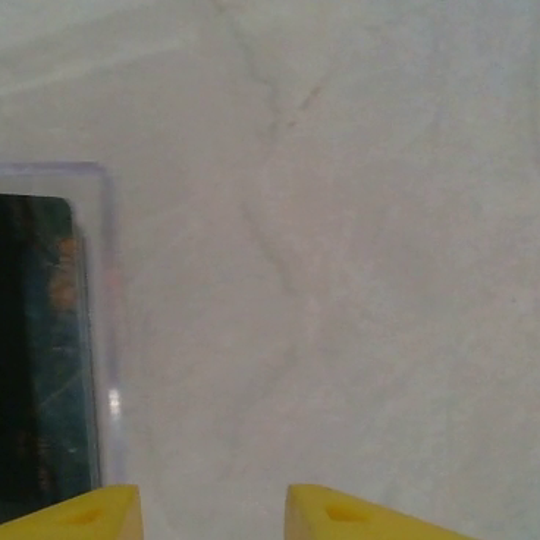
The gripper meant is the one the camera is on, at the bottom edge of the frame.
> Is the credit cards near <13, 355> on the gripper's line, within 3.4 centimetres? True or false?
false
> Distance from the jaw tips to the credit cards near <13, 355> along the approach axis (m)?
0.042
